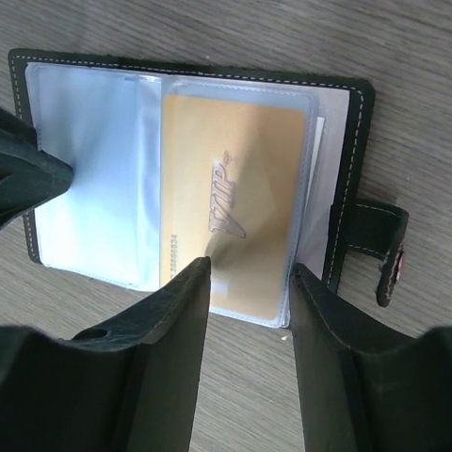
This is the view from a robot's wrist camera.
> After turning this image 90 degrees to the left, is the card holder at pixel (107, 115) in the bottom or top half?
Options: bottom | top
bottom
> With col = int(2 * x / width), which index would the card holder at pixel (107, 115) get, column 0 or column 1?
Options: column 1 | column 0
column 0
